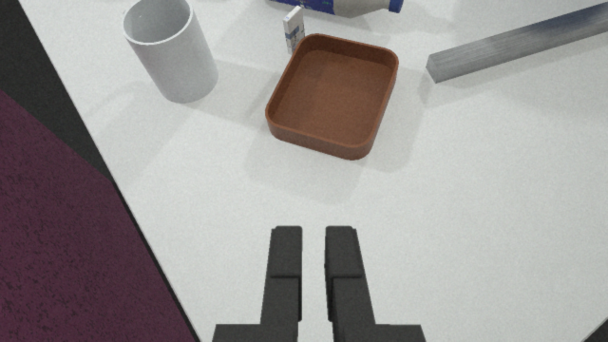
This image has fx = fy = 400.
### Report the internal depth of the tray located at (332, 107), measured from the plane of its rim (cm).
Roughly 3 cm

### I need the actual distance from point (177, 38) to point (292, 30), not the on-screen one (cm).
Roughly 15 cm

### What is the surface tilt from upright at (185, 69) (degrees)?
Roughly 0 deg

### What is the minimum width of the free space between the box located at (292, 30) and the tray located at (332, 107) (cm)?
Roughly 1 cm

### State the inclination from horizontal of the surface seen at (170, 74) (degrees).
Roughly 90 deg

